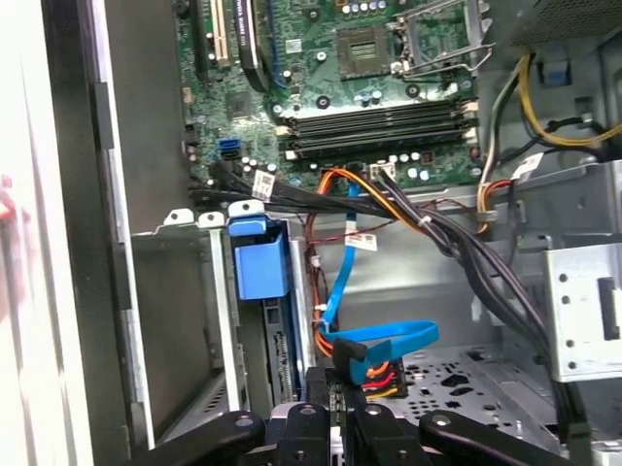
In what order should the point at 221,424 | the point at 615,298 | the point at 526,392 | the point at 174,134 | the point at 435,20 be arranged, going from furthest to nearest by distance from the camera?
the point at 435,20 → the point at 174,134 → the point at 526,392 → the point at 615,298 → the point at 221,424

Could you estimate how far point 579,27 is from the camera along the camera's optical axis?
26.9 cm

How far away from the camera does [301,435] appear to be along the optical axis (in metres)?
0.098

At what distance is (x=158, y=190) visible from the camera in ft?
0.807

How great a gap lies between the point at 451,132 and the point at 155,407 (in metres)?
0.269

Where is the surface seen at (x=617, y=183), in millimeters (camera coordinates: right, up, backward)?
(140, 25, -173)

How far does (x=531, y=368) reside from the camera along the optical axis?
277 mm

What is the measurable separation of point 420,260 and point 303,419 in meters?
0.254

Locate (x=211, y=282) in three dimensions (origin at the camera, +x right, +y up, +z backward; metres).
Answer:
(-0.087, -0.040, -0.344)

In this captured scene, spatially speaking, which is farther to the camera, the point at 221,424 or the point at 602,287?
the point at 602,287

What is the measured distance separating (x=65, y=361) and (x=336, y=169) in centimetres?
31.2

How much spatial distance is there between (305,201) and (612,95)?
271 mm

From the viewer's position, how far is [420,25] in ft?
1.039

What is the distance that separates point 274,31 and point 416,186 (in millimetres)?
177

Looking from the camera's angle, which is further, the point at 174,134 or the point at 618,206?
the point at 174,134

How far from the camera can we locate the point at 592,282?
173mm

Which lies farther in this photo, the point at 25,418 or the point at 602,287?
the point at 25,418

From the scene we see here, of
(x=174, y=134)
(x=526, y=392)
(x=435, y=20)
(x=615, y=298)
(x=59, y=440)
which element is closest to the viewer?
(x=615, y=298)

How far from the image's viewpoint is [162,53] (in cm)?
29.0

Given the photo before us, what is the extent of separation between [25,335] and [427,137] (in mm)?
406

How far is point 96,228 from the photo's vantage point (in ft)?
0.577

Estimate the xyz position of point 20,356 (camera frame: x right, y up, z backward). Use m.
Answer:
(-0.276, -0.115, -0.366)

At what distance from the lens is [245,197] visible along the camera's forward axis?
269 millimetres
